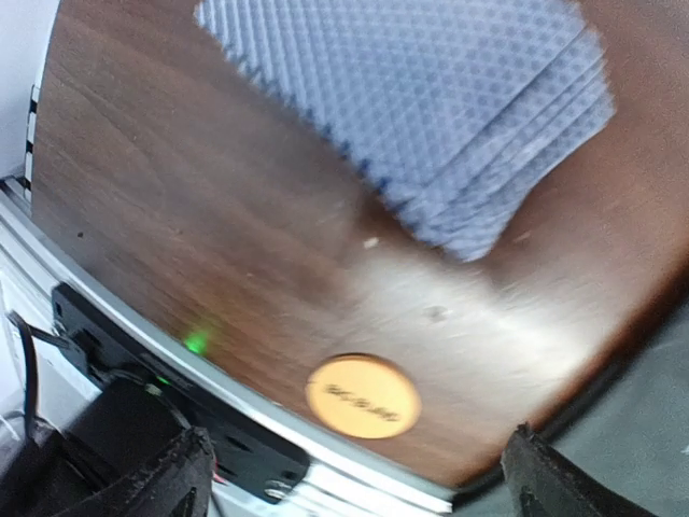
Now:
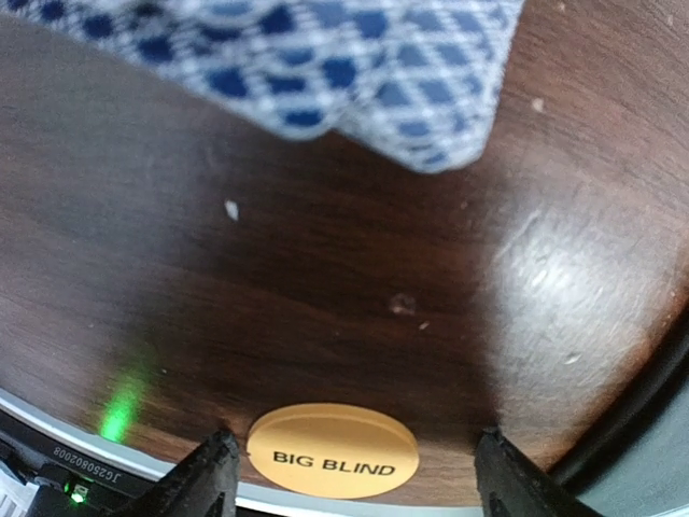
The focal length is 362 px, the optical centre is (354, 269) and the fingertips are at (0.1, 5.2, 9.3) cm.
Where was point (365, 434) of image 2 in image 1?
[391, 385]
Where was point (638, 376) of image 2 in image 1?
[566, 401]
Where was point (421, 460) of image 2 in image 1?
[418, 418]
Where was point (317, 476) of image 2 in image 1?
[346, 410]
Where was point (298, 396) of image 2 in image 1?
[361, 350]
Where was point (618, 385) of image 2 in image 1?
[552, 403]
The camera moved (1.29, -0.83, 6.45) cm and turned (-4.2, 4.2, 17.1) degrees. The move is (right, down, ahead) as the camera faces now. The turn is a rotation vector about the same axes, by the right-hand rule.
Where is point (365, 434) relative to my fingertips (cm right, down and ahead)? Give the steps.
Match in image 1: (391, 385)
Lens distortion: small
With the camera's turn undone = (391, 385) rotated by (4.2, -4.2, -17.1) degrees = (392, 344)
Disparity in y = 344 - 434 = -90 px
Pixels from centre = 344 - 269 = 75 px
Depth = (focal length * move down - pixels from centre * move ahead) / disparity = (362 * (-0.83) - 75 * 6.45) / (-90) = (-300.46 - 483.75) / (-90) = -784.21 / (-90) = 8.7 cm
Right of the camera: about 0.3 cm
Down from the camera: about 4.3 cm
From the fingertips = (right, down, depth) - fingertips = (0.3, 4.3, 8.7) - (0.1, 5.2, 9.3) = (0.2, -0.9, -0.6) cm
Would closing now pinch that exact spot? maybe
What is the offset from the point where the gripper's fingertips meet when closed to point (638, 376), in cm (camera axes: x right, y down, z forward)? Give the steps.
Match in image 1: (566, 401)
Lens distortion: too large to triangulate
Depth by eye: about 7.8 cm
Right of the camera: about 8.0 cm
Down from the camera: about 3.0 cm
From the fingertips = (right, down, depth) - fingertips = (8.0, 3.0, 7.8) - (0.1, 5.2, 9.3) = (7.9, -2.2, -1.5) cm
Would closing now pinch that exact spot? no
